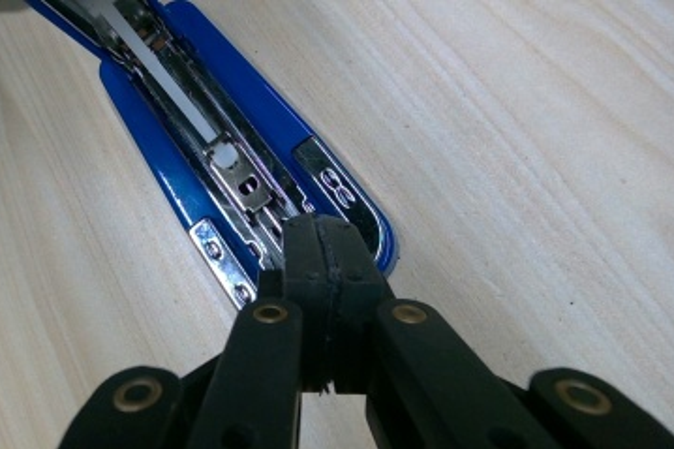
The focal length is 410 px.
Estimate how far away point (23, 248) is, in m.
0.17
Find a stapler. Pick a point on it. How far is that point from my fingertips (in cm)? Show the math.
Where the fingertips would meet: at (313, 249), depth ≈ 11.2 cm
Stapler: at (246, 170), depth ≈ 13.9 cm
Forward = object depth − fingertip depth = 13.9 − 11.2 = 2.7 cm
Right of the fingertips ≈ -2.0 cm
Down from the fingertips ≈ -2.5 cm
Total distance = √(forward² + right² + down²) = √(2.7² + (-2.0)² + (-2.5)²) = 4.2 cm
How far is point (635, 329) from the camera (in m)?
0.12
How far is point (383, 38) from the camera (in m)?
0.15
